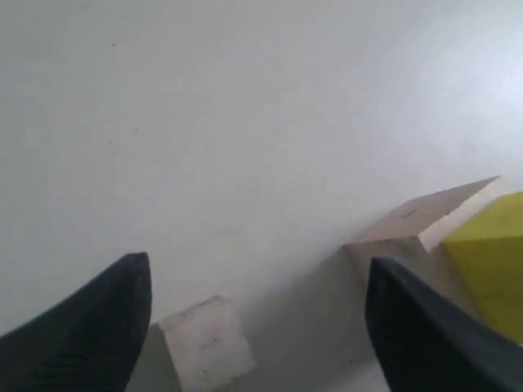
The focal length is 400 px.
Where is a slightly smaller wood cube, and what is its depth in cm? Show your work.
Position in the image: (207, 345)
Edge pixels: (173, 360), (242, 332)
Span in pixels = √((242 - 173)² + (360 - 332)²) = 74 px
Actual span ≈ 3.8 cm
Depth = focal length × actual span / span in pixels = 400 × 3.8 / 74 = 20.5 cm
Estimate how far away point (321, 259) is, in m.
0.284
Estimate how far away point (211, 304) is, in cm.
22.4
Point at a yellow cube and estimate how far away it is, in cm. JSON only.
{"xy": [485, 247], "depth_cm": 19.7}
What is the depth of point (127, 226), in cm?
25.0
